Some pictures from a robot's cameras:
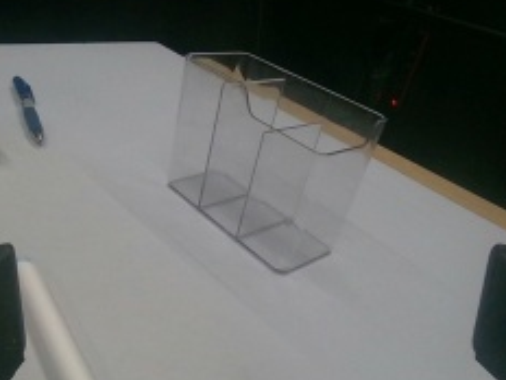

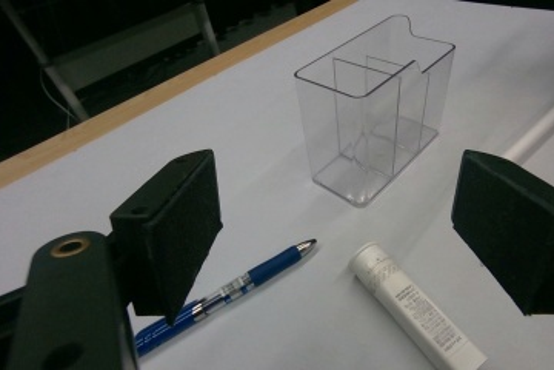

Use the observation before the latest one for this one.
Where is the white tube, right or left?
left
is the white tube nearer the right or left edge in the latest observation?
right
